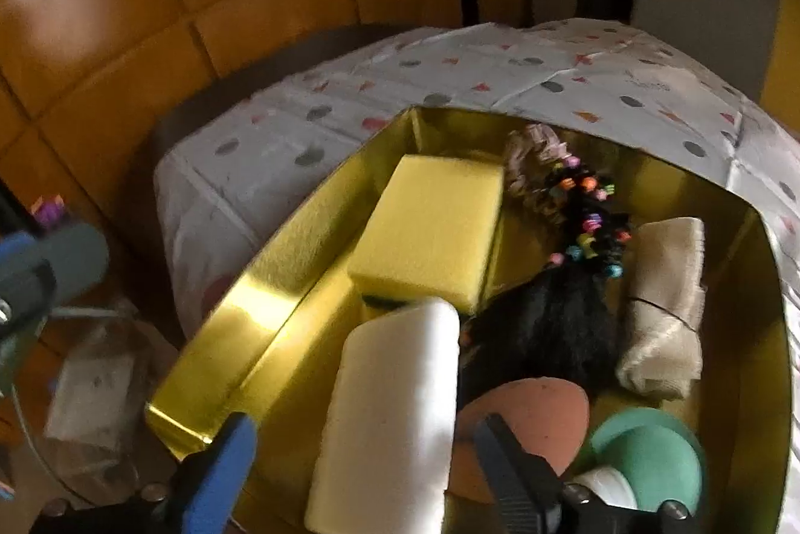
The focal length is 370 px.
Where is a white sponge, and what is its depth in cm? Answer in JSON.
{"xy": [390, 429], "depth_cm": 13.6}
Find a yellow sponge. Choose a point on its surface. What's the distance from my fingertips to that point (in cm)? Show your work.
Where the fingertips would meet: at (367, 420), depth ≈ 12.9 cm
Yellow sponge: at (436, 224), depth ≈ 19.7 cm
Forward = object depth - fingertip depth = 19.7 - 12.9 = 6.8 cm
Right of the fingertips ≈ 3.8 cm
Down from the fingertips ≈ -8.7 cm
Distance = √(forward² + right² + down²) = √(6.8² + 3.8² + (-8.7)²) = 11.7 cm
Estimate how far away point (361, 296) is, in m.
0.220
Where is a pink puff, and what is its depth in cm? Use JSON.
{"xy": [532, 412], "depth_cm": 12.5}
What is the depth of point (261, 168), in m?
0.336
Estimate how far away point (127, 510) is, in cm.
6.5
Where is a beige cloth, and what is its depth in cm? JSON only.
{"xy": [663, 306], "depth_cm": 14.5}
